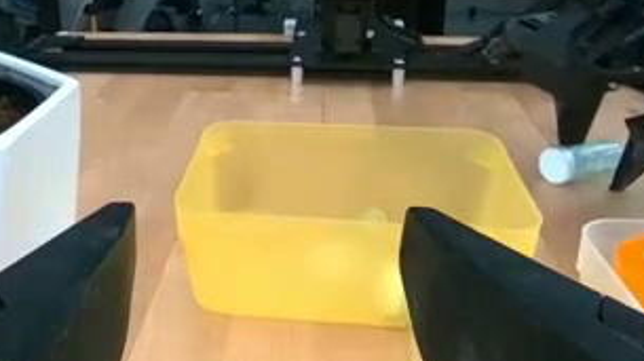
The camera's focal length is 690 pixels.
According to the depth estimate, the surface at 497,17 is 112 centimeters from the camera.
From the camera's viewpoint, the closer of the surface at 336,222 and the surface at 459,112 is the surface at 336,222.
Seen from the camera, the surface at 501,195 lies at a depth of 43 centimeters.
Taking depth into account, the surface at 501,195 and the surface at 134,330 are 23 centimeters apart.
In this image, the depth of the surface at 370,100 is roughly 70 centimeters.
